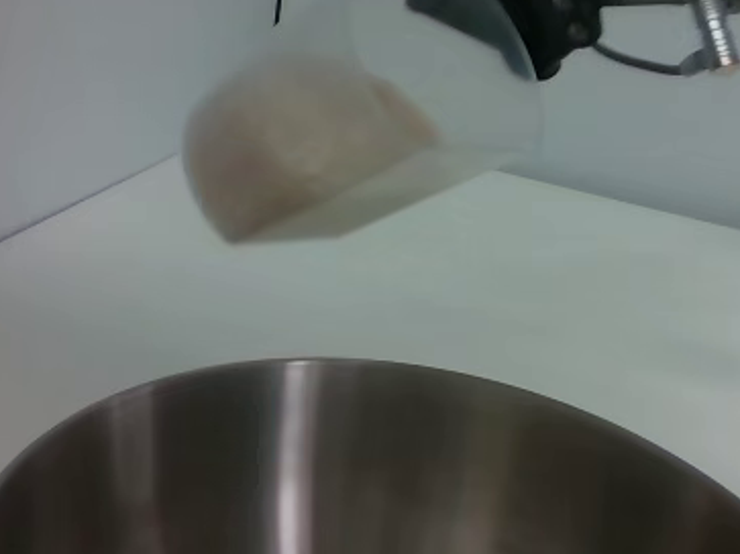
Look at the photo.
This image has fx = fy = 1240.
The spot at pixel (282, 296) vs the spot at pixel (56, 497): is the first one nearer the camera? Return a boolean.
False

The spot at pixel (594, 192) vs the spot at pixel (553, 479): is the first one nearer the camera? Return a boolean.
False

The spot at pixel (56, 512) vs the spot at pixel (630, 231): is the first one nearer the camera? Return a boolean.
True

